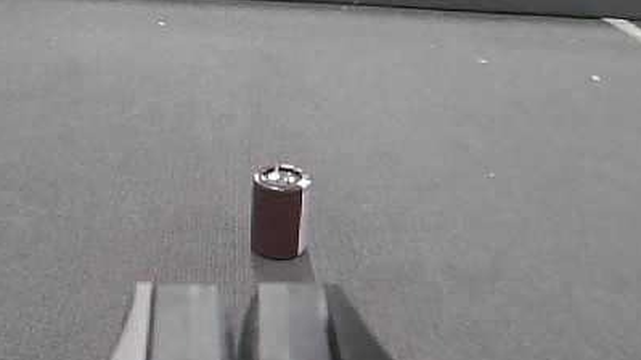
the cylindrical capacitor at <278, 185> span: 5 cm
viewer distance to the cylindrical capacitor at <278, 185>: 40 cm
width of the cylindrical capacitor at <278, 185> in scene: 3 cm
